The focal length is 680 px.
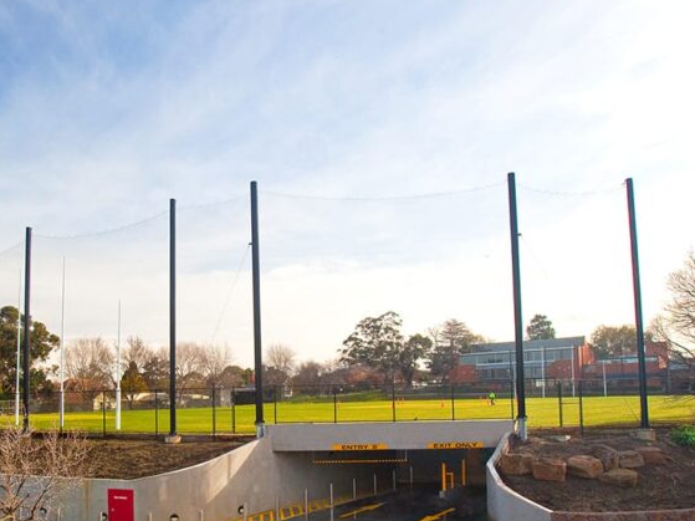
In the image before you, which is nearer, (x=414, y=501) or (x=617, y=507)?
(x=617, y=507)

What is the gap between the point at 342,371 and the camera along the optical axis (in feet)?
255

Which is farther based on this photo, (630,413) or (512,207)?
(630,413)

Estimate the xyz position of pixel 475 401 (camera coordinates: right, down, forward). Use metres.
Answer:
(9.39, 10.35, 49.38)

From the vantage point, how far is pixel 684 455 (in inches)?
806

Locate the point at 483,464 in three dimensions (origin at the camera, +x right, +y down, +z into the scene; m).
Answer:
(6.01, 9.06, 29.72)

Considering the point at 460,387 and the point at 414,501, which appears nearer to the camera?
the point at 414,501

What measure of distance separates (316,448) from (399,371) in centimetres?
4990

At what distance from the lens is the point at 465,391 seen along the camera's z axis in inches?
1869

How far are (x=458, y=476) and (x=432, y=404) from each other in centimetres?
1641

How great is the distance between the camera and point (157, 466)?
74.1ft

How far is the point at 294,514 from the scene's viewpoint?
23.8 m

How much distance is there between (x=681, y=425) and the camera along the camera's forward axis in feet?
78.7

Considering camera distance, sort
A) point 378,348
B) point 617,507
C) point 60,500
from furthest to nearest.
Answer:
point 378,348 → point 60,500 → point 617,507

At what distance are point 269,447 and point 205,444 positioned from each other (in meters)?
2.41

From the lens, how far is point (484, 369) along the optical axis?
73.1 metres

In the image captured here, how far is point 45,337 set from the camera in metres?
61.0

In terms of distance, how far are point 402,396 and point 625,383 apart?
47.0 ft

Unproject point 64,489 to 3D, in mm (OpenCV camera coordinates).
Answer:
(-8249, 6666, 19240)

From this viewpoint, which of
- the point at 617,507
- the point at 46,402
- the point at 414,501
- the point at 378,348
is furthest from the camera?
the point at 378,348

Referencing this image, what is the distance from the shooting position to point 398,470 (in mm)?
31474

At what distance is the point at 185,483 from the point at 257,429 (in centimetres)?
412

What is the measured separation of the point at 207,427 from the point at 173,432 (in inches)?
291
